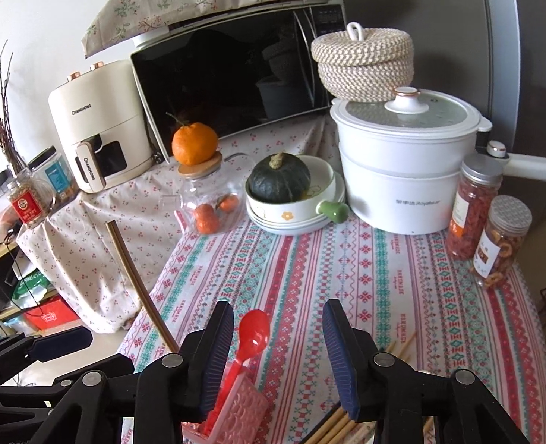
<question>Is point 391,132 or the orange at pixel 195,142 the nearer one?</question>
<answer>point 391,132</answer>
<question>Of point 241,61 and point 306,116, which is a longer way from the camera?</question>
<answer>point 306,116</answer>
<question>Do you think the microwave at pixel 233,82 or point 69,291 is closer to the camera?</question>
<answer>microwave at pixel 233,82</answer>
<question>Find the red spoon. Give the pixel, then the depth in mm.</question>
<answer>251,339, 187 millimeters</answer>
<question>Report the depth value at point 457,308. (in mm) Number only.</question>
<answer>285</answer>
